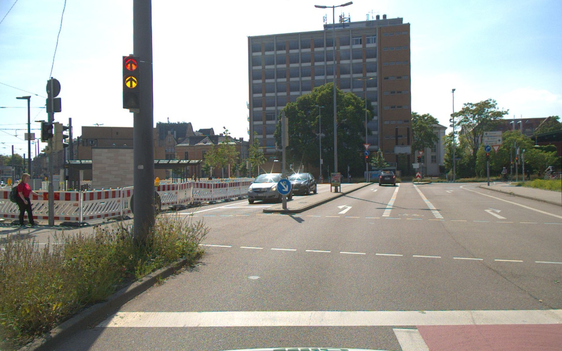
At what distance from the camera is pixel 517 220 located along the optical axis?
1504cm

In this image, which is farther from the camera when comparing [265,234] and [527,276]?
[265,234]

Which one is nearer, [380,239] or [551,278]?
[551,278]

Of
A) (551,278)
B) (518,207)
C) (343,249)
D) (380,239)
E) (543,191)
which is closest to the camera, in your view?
(551,278)

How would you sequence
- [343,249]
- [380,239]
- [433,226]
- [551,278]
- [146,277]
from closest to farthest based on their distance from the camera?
[146,277]
[551,278]
[343,249]
[380,239]
[433,226]

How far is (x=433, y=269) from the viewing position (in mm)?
7604

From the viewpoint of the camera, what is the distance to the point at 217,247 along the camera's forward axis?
31.2 ft

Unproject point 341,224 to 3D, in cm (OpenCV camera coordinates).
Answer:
(164, 146, 1399)

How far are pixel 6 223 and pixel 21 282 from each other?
14.4m

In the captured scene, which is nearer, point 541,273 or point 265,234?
point 541,273

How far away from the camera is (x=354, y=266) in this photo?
25.7ft

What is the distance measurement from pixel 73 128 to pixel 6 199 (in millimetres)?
33581

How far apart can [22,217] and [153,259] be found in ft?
31.3

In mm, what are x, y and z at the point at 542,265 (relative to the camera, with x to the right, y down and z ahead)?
(4339, 1492, 7981)

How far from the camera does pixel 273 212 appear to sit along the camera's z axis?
58.7 ft

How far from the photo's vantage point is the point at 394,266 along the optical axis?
775cm

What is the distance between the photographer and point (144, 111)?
25.6ft

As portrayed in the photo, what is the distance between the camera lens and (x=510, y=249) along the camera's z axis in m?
9.54

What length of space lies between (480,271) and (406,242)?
3064mm

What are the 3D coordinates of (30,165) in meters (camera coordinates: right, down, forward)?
(-10.88, -0.31, 20.14)

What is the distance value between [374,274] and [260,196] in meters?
16.6

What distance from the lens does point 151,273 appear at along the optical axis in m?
6.59

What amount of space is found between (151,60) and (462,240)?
7613 millimetres
